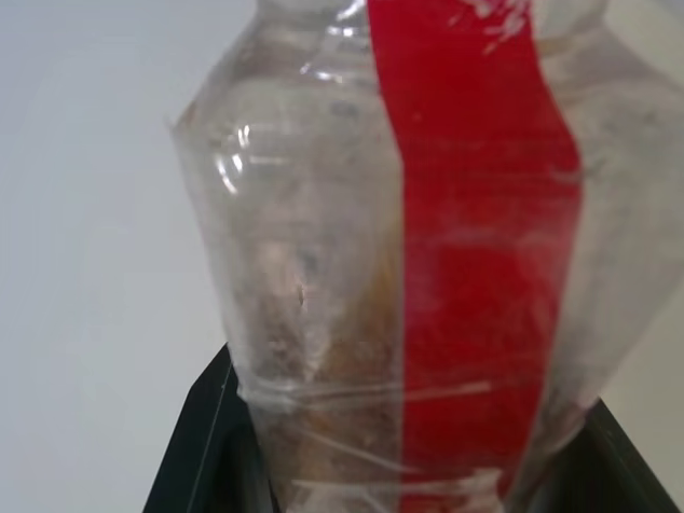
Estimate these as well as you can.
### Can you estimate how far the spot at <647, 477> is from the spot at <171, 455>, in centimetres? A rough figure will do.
about 7 cm

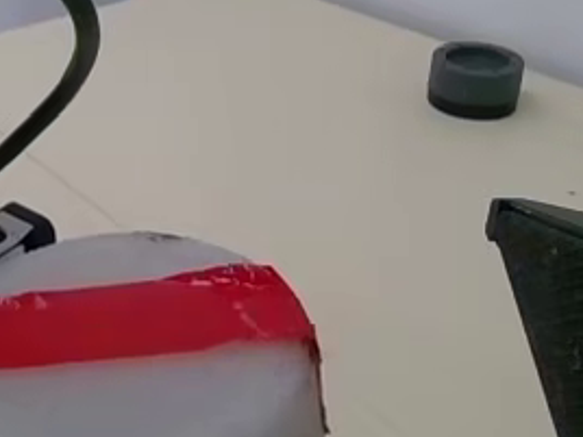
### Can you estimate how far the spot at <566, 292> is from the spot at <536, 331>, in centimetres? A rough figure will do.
about 1 cm

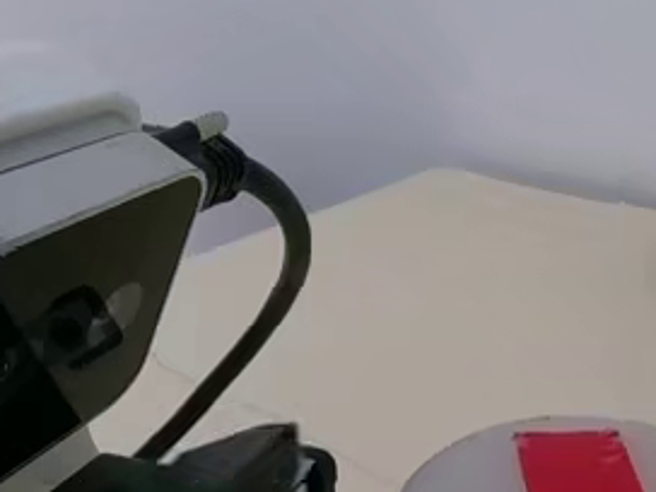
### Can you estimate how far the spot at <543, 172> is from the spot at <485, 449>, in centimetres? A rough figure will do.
about 72 cm

